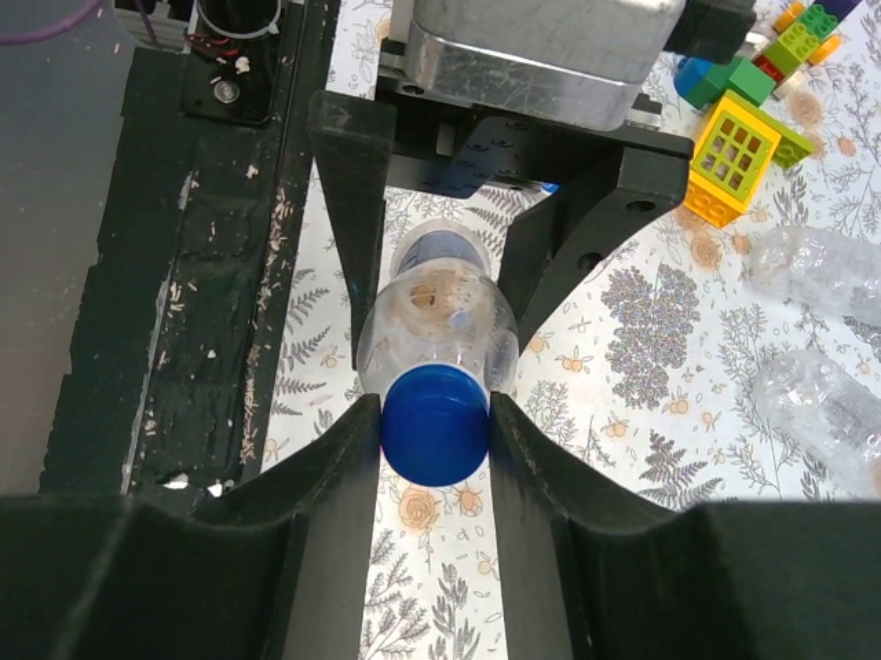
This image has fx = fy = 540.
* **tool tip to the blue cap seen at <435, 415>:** 0.6cm
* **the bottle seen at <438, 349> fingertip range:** 2.4cm
